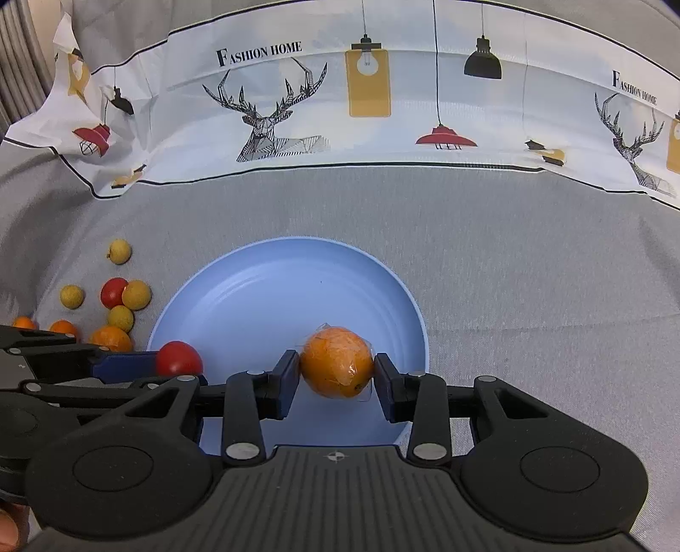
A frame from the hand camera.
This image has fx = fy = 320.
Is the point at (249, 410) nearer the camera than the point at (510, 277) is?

yes

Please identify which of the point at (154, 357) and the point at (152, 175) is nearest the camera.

the point at (154, 357)

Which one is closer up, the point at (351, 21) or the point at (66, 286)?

the point at (66, 286)

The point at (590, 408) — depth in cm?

16.5 centimetres

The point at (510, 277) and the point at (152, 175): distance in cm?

45.1 centimetres

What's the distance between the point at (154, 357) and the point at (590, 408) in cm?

30.9 centimetres

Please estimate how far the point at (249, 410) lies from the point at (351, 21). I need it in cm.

47.0 centimetres

